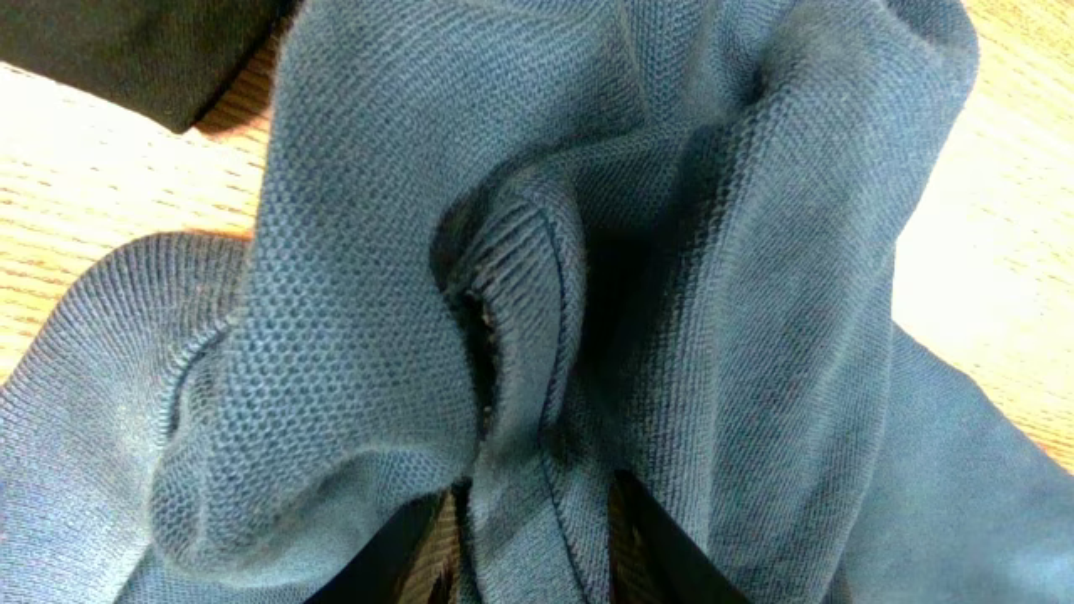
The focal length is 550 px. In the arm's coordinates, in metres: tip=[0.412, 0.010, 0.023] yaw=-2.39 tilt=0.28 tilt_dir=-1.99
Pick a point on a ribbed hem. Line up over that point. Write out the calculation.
Ribbed hem: at (529, 319)
Spot straight below the gripper: (527, 481)
Gap right in the picture ≈ 0.000 m
Gap up in the picture ≈ 0.033 m
Picture right, in the arm's axes = (cos(yaw), sin(yaw)) = (cos(-2.39), sin(-2.39)) = (-0.731, -0.683)
Picture up, in the arm's axes = (-sin(yaw), cos(yaw)) = (0.683, -0.731)
Move = gap right * picture right + gap up * picture up = 0.000 * (-0.731, -0.683) + 0.033 * (0.683, -0.731) = (0.023, -0.024) m
New position = tip + move = (0.412, 0.010) + (0.023, -0.024) = (0.435, -0.014) m
Length of the move = sqrt(0.023^2 + (-0.024)^2) = 0.033 m
Lined up to begin with (within 0.02 m)? 0.033 >= 0.02, so no
